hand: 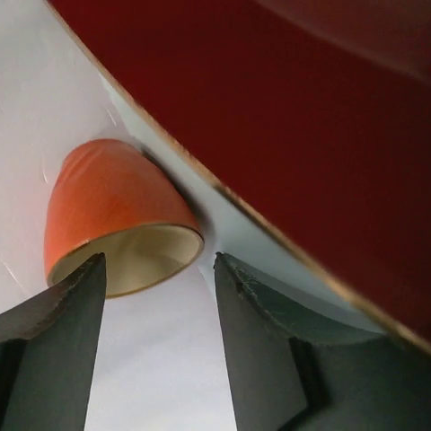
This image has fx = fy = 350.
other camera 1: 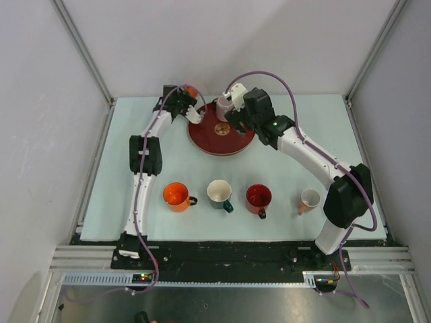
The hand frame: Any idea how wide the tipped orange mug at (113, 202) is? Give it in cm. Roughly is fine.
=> 7 cm.
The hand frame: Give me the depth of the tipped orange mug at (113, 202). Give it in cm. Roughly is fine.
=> 13 cm.
